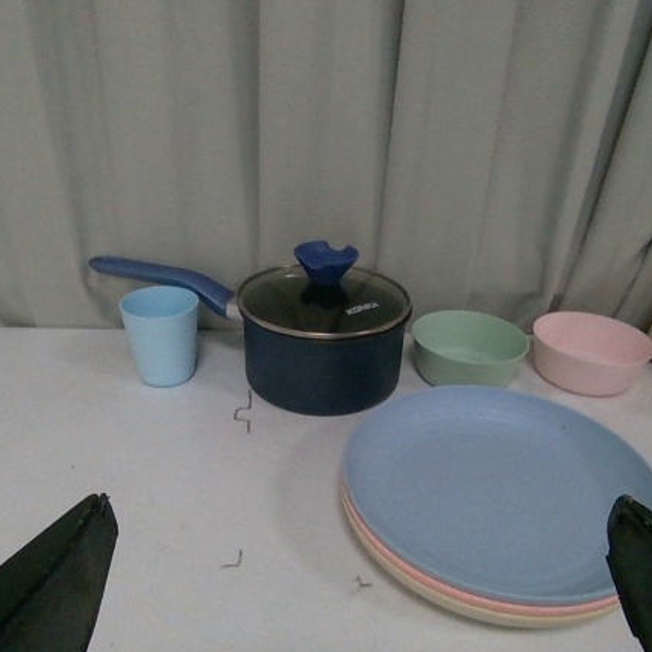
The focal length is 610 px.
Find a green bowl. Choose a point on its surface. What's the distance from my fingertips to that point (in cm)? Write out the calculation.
Where the fingertips would meet: at (346, 500), depth ~ 10.2 cm
Green bowl: at (464, 347), depth ~ 67.8 cm
Ahead = object depth - fingertip depth = 67.8 - 10.2 = 57.6 cm
Right of the fingertips ~ 18.2 cm
Down from the fingertips ~ -4.9 cm
Total distance = sqrt(ahead**2 + right**2 + down**2) = sqrt(57.6**2 + 18.2**2 + (-4.9)**2) = 60.6 cm
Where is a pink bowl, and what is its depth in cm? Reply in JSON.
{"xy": [578, 337], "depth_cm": 67.9}
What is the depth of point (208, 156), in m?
0.587
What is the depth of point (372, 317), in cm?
54.7
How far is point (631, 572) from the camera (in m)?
0.093
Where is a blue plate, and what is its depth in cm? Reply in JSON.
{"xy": [492, 485], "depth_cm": 47.4}
